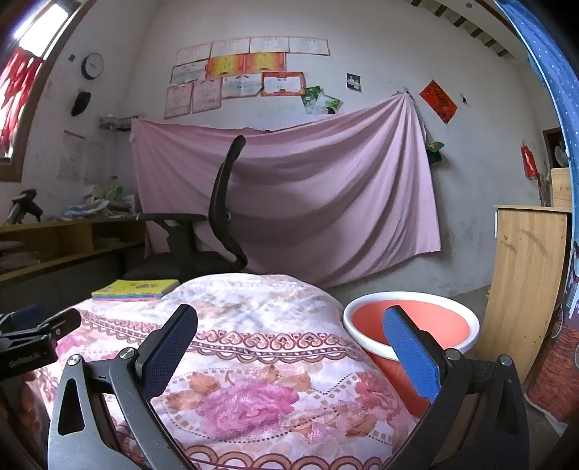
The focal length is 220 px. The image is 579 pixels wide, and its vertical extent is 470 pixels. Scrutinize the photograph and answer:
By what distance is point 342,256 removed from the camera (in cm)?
123.3

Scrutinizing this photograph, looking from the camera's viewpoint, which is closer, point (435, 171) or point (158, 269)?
point (158, 269)

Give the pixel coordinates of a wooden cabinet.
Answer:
(524, 282)

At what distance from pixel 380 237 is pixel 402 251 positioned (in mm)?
203

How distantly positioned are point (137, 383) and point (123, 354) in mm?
18

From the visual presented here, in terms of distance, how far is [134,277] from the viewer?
0.622m

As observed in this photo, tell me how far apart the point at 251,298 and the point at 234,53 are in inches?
64.36

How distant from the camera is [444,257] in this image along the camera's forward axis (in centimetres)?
133.8

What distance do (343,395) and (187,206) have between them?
119.6 centimetres

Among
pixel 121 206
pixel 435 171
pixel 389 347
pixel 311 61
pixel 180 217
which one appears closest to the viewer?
pixel 389 347

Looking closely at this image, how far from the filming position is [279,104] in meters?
1.189

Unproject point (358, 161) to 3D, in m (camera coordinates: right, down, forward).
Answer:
(0.424, -0.471, 1.206)

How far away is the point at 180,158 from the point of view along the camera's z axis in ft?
3.653

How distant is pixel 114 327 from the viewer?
0.831 ft

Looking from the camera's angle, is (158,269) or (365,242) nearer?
(158,269)

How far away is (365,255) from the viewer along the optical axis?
1251mm

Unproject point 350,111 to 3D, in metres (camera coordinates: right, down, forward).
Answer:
(0.411, -0.833, 1.212)

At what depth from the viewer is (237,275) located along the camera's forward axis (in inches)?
19.75
